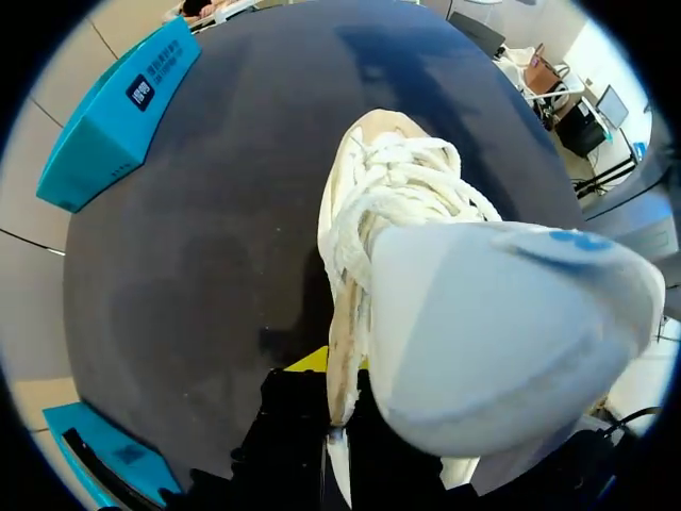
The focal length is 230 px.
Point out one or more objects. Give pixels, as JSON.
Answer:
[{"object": "raised tongue", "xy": [501, 331]}]

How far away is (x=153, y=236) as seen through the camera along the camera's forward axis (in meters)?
0.188

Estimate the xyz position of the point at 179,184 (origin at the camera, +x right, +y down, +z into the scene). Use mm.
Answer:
(-180, -86, 198)

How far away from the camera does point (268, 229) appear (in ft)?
0.605

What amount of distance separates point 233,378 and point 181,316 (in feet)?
0.254

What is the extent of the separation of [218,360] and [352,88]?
0.324m

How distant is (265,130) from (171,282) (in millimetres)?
186

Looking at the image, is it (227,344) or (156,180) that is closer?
(227,344)

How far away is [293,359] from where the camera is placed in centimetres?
16.5

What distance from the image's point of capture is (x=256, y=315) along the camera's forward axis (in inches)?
6.77

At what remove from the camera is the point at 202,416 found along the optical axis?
0.505 feet

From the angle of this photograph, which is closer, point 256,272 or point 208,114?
point 256,272

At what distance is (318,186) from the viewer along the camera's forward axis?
0.189 m

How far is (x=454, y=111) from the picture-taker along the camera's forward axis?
0.206 m

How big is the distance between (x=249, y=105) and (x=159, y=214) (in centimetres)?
16.9

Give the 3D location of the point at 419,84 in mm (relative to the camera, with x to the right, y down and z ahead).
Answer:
(108, -233, 215)

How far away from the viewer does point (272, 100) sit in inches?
8.43

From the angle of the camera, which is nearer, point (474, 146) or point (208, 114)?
point (474, 146)
